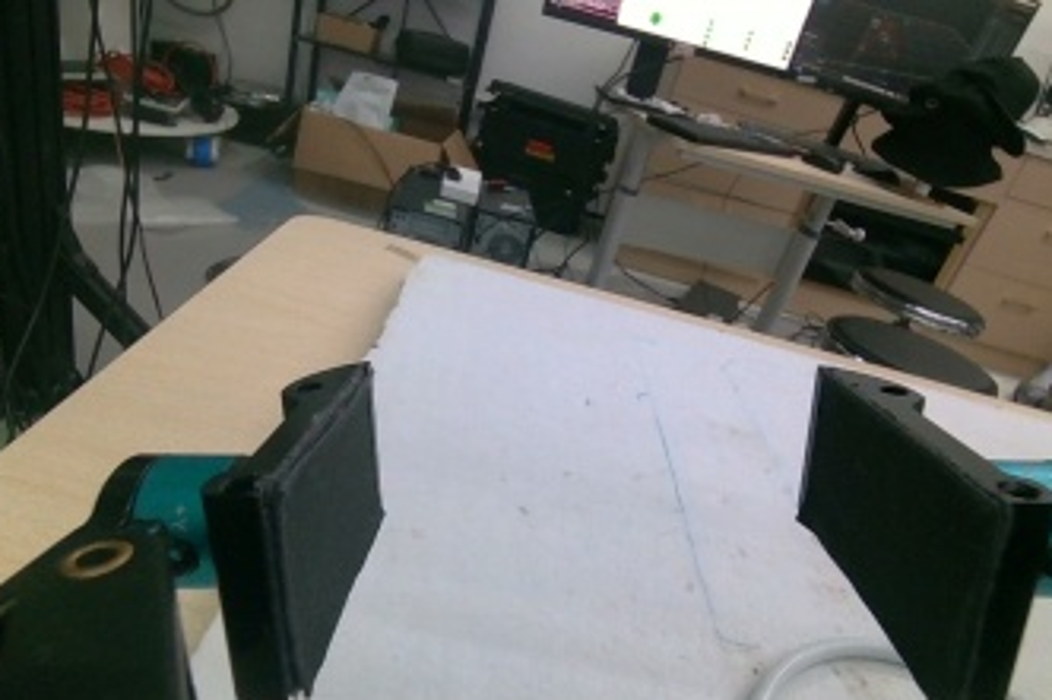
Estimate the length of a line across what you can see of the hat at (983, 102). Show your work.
Actual size ≈ 32.5 cm
Endpoints: (912, 173), (1022, 64)
Size in pixels = √((1022 - 912)² + (173 - 64)²) = 155 px
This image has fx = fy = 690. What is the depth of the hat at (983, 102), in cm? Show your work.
Depth = focal length · actual size / size in pixels = 690 · 32.5 / 155 = 144.7 cm
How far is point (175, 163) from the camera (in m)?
2.45
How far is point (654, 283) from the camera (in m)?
2.68
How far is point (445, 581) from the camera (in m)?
0.20
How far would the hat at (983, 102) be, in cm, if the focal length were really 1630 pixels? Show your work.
Depth = focal length · actual size / size in pixels = 1630 · 32.5 / 155 = 341.8 cm
